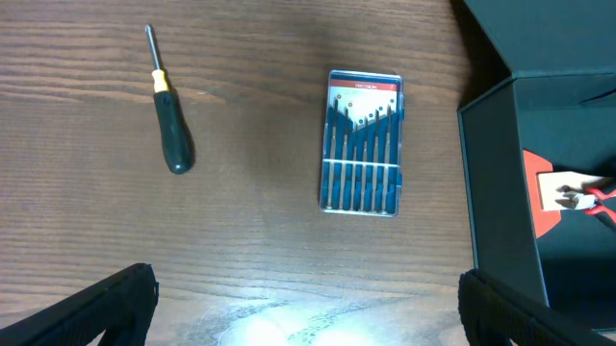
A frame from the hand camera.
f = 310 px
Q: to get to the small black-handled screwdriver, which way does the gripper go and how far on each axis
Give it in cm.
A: left by 12.6 centimeters, up by 0.3 centimeters, forward by 20.4 centimeters
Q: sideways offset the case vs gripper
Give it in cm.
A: right by 4.9 centimeters
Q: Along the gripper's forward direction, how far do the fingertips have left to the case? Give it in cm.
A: 20.1 centimeters
